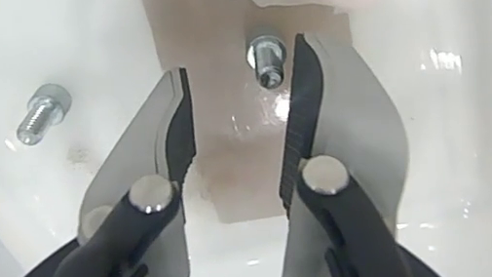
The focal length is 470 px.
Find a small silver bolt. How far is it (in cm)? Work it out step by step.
Location: (263, 59)
Endpoints: (266, 33), (266, 89)
Apparent span = 89 - 33 = 56 px
Real span ≈ 1.8 cm
Depth = focal length × real span / apparent span = 470 × 1.8 / 56 = 15.1 cm
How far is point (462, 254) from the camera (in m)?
0.200
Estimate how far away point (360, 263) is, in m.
0.074
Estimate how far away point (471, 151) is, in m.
0.170
